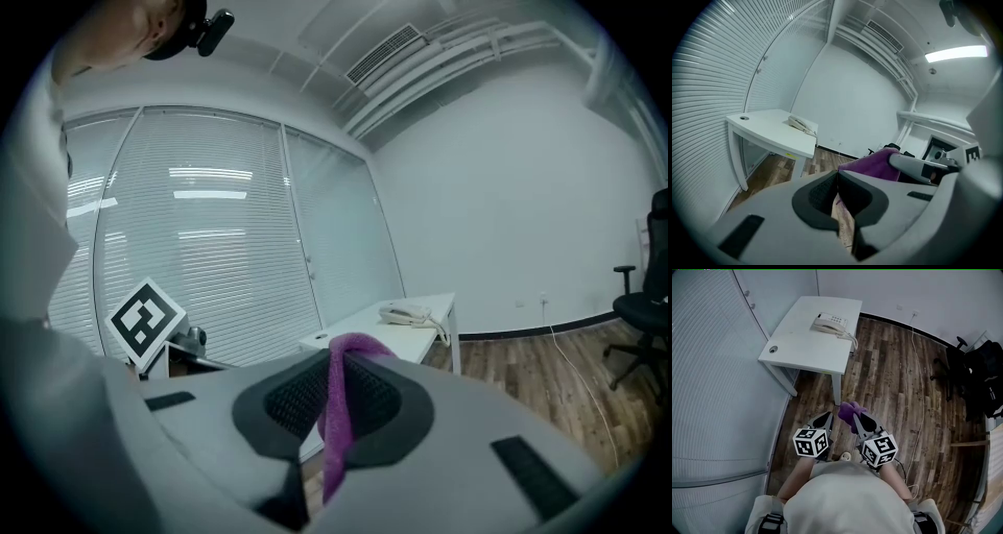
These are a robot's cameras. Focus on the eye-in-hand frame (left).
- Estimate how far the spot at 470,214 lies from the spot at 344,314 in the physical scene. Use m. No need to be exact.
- About 1.55 meters
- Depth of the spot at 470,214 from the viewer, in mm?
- About 1246 millimeters
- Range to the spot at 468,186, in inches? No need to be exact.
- About 47 inches
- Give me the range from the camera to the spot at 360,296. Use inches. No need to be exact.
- About 48 inches
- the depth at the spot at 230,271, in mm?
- About 676 millimeters
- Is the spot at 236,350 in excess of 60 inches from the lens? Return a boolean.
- False
